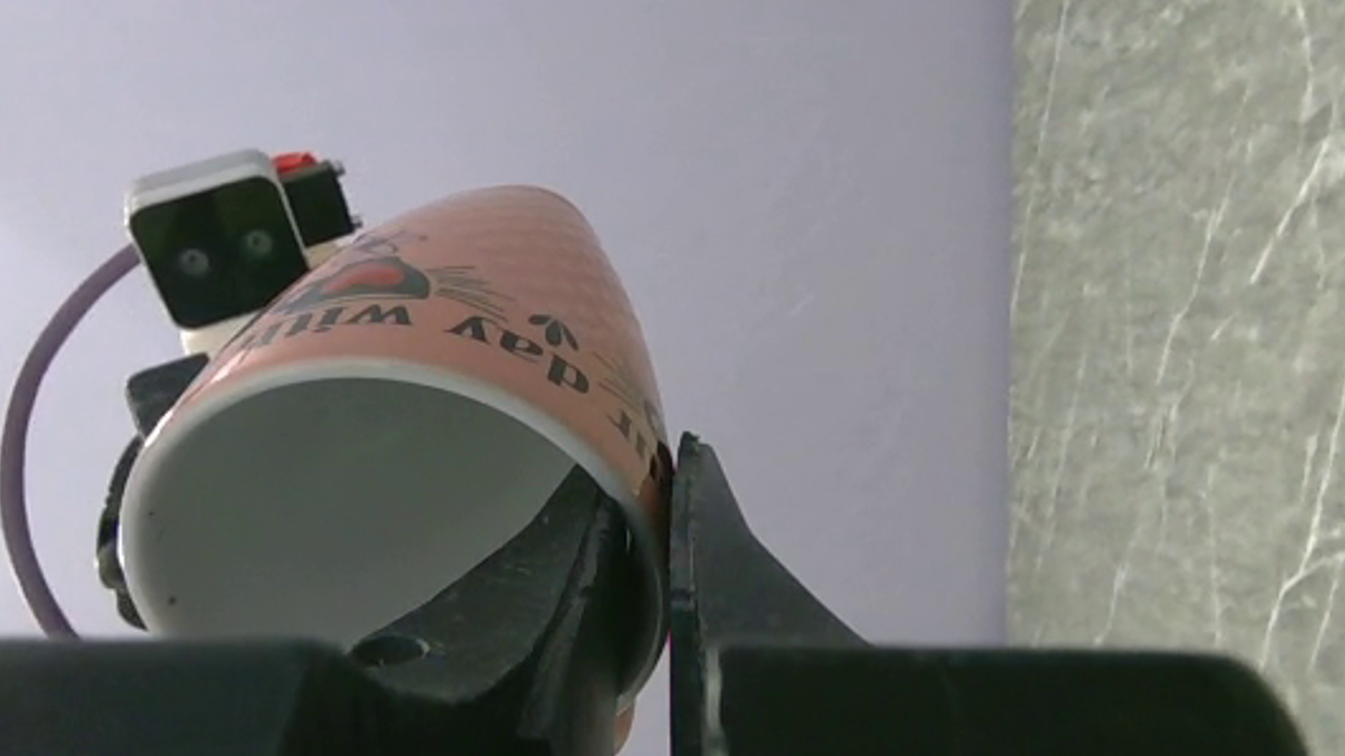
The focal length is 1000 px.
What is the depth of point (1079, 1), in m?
0.675
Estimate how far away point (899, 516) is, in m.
0.833
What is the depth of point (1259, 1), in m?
0.487
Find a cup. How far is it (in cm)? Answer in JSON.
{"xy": [366, 445], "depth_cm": 15.4}
